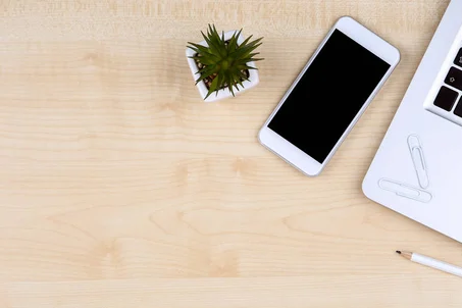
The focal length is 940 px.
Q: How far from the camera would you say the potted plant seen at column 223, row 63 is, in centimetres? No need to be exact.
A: Roughly 79 centimetres
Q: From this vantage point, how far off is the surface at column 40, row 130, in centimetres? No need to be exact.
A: Roughly 85 centimetres
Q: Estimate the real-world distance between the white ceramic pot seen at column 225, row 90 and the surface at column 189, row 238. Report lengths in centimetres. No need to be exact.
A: Roughly 14 centimetres
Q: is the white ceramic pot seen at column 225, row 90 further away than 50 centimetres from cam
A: Yes
